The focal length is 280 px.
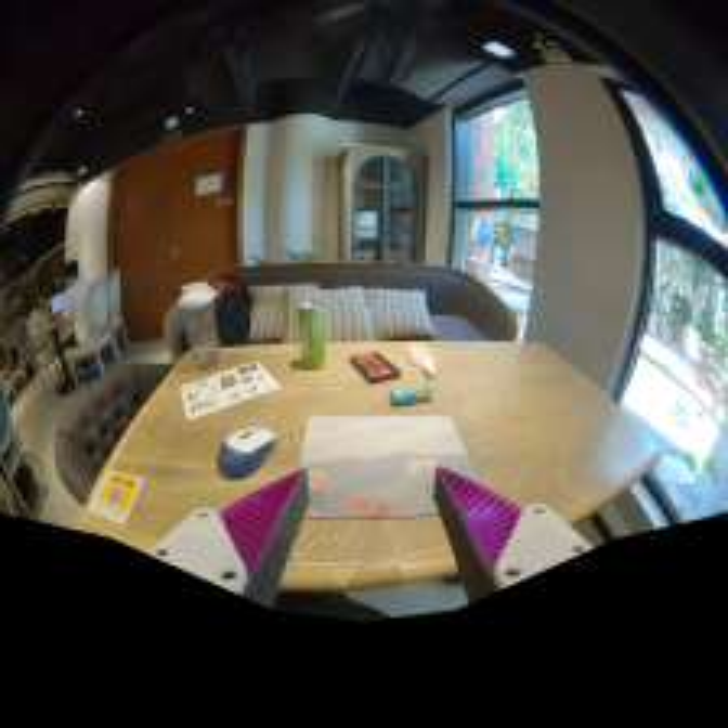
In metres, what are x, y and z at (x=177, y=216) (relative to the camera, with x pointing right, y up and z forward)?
(-2.222, 1.745, 2.459)

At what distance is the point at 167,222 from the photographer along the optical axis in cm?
244.6

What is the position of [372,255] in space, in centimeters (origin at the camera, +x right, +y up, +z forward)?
(7.7, 109.4, 273.6)

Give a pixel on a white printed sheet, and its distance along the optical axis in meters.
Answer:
(229, 388), 0.581 meters

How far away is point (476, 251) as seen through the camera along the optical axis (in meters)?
2.174

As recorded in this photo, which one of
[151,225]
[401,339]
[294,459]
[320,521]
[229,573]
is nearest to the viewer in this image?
[229,573]

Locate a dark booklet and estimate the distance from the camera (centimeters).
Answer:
(375, 368), 64.7 centimeters

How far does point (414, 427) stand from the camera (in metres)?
0.482

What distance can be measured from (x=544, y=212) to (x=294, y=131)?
8.949ft

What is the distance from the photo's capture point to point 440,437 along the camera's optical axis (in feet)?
1.505

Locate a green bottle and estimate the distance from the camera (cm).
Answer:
(313,333), 62.7 cm

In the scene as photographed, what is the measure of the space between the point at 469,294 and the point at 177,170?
3508mm

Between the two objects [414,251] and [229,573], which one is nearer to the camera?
[229,573]

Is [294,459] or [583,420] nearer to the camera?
[294,459]

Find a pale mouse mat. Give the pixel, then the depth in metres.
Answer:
(375,482), 0.372 metres

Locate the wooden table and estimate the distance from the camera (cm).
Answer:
(489, 407), 53.4 cm

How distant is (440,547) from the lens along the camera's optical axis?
275 mm

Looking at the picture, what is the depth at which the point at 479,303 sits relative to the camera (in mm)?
1519

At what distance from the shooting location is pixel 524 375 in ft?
2.150

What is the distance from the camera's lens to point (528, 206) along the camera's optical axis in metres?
1.388

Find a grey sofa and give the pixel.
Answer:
(456, 326)

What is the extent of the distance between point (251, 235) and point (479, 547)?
10.761ft

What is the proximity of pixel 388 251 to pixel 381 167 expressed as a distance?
90.9 centimetres
